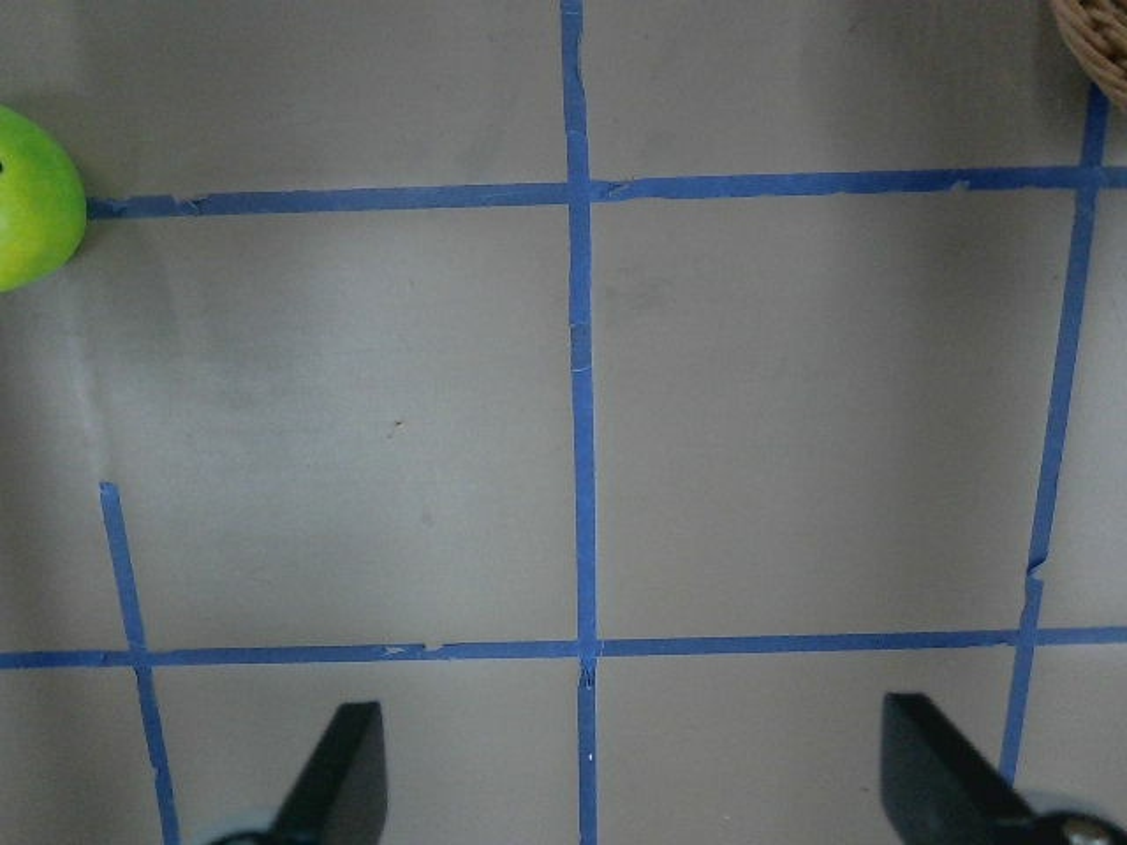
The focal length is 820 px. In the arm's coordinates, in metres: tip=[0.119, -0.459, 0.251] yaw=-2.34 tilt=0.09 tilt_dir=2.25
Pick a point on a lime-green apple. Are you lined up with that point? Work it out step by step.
Lime-green apple: pixel (41, 185)
Where the gripper would land: (597, 435)
Error right in the image ≈ -0.226 m
Error up in the image ≈ 0.122 m
Image right, in the arm's axes = (cos(yaw), sin(yaw)) = (cos(-2.34), sin(-2.34)) = (-0.696, -0.718)
Image up, in the arm's axes = (-sin(yaw), cos(yaw)) = (0.718, -0.696)
Move = error right · image right + error up · image up = -0.226 · (-0.696, -0.718) + 0.122 · (0.718, -0.696) = (0.245, 0.077) m
Target = tip + move = (0.119, -0.459) + (0.245, 0.077) = (0.364, -0.382) m
Distance to move = √(0.245² + 0.077²) = 0.257 m
Lined up (within 0.02 m)? 0.257 ≥ 0.02, so no
